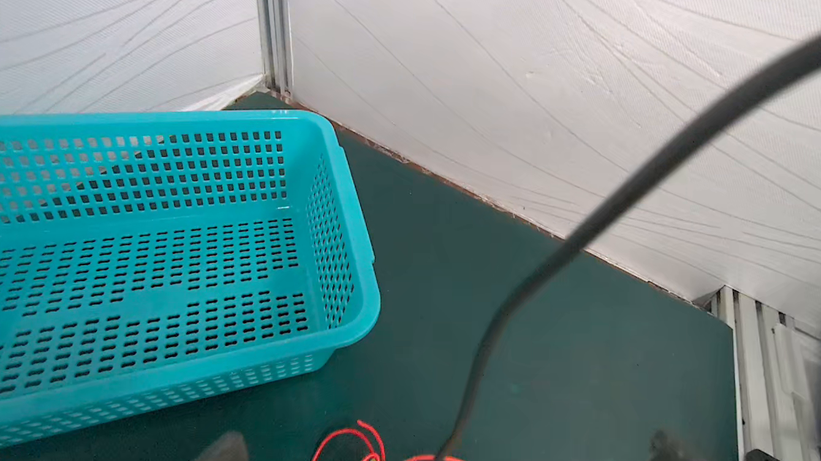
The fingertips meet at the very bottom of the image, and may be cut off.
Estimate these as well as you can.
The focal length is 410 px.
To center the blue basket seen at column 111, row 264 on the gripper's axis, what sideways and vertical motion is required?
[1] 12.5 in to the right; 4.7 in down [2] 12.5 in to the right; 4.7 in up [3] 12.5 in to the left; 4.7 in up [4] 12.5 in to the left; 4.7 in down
[4]
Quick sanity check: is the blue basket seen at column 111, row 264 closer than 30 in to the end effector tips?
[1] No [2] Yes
[2]
